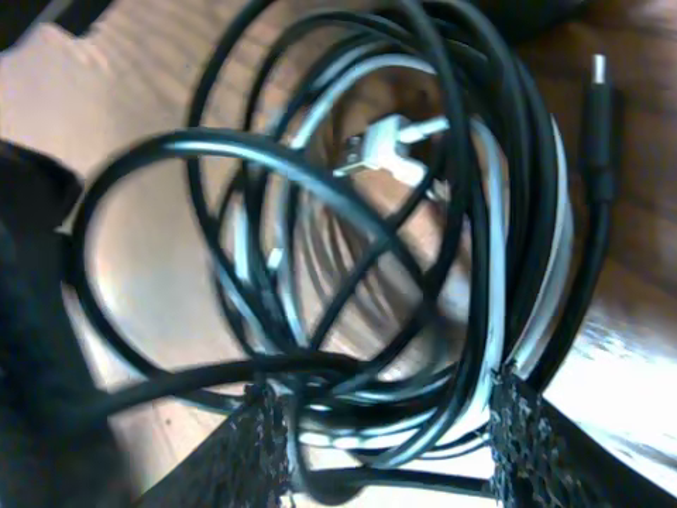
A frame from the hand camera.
Query: distance from camera to the spot at pixel (172,424) (metres)?
Result: 0.343 m
Query: Depth difference? the spot at pixel (129,186) vs. the spot at pixel (250,188). Give it in metres.
Result: 0.188 m
Query: Any idea how far the spot at pixel (41,131) is from the spot at pixel (129,186) (metres)?
Result: 0.268 m
